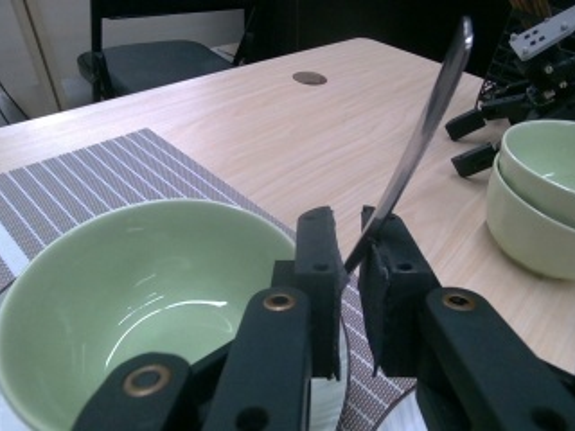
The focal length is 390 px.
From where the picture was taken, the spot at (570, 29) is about 12.1 in away.
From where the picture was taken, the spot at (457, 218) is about 13.2 in away.
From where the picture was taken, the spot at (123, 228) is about 8.0 in away.
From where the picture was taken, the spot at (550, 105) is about 13.3 in away.
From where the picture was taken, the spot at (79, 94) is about 58.3 in away.
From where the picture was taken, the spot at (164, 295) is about 8.9 in away.
